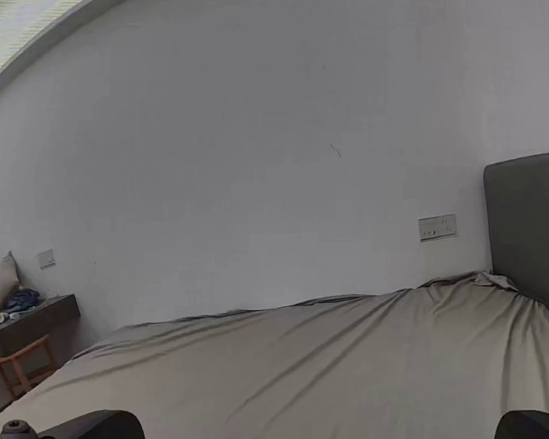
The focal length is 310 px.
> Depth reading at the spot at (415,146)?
In this image, the depth of the spot at (415,146) is roughly 4.0 feet.
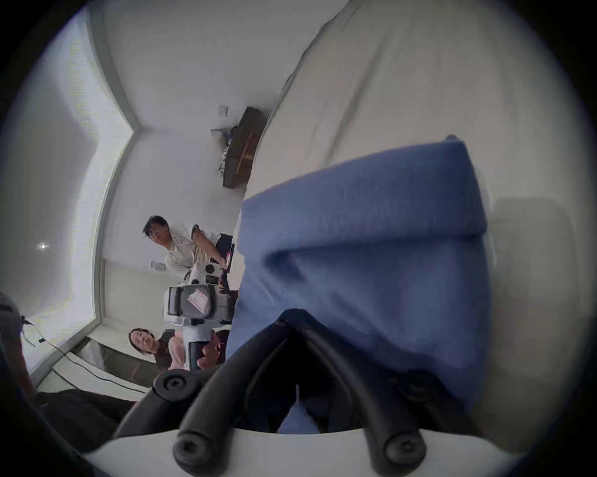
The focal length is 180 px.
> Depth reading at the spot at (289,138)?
In this image, the depth of the spot at (289,138) is roughly 1.2 feet.
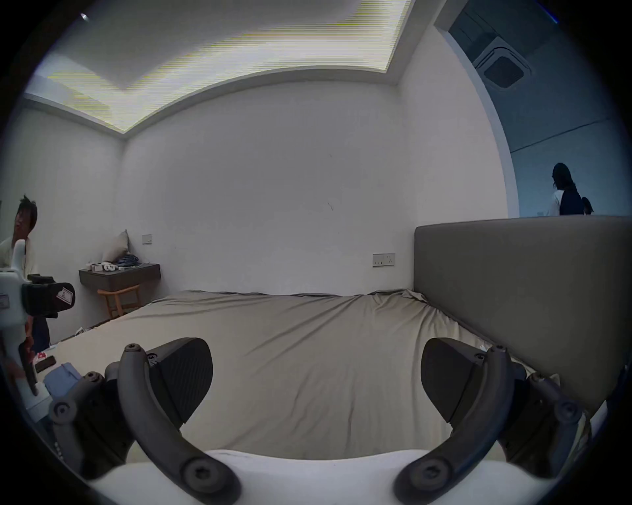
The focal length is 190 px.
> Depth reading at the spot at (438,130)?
In this image, the depth of the spot at (438,130) is roughly 2.8 feet.
